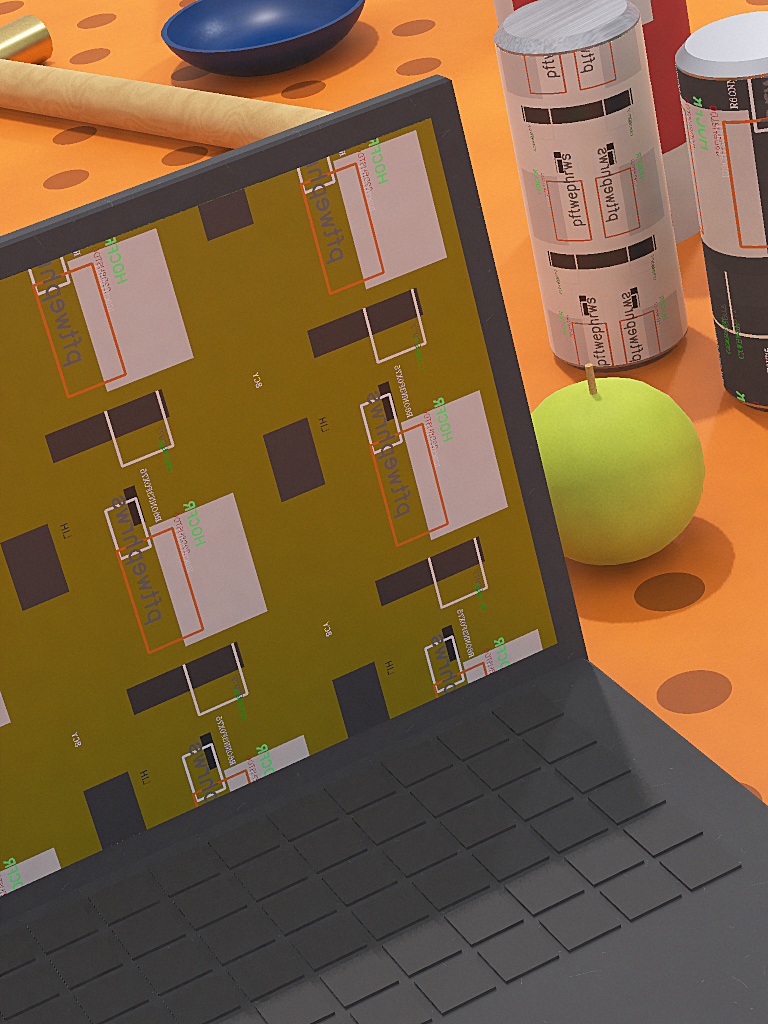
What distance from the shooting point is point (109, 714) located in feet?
2.43

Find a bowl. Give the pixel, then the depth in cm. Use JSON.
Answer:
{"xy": [256, 27], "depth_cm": 139.9}

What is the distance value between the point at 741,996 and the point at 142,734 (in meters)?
0.19

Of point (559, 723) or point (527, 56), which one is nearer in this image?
point (559, 723)

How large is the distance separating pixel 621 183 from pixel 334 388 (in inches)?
9.64

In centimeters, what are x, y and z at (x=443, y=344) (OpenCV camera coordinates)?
(1.7, -4.8, 75.4)

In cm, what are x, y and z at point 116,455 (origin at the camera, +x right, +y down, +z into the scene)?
(-7.3, -1.5, 72.0)

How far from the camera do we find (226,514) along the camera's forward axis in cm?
74.0

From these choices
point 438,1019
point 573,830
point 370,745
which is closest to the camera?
point 438,1019

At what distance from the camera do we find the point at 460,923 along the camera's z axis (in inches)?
27.74

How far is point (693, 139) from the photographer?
2.948 feet

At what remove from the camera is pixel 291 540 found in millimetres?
751

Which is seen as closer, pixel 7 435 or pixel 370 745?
pixel 7 435

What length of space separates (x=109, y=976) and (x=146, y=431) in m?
0.15

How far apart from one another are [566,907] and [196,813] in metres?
0.12

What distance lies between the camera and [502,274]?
1.09 metres

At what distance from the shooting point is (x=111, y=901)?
29.28 inches

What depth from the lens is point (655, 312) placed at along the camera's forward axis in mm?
978
